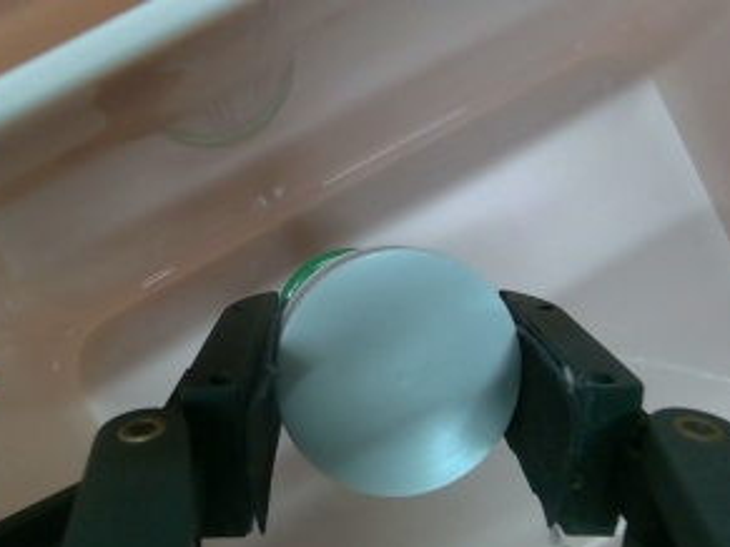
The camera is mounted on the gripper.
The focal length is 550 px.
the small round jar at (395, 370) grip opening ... 4.0 cm
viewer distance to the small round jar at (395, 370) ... 8.8 cm
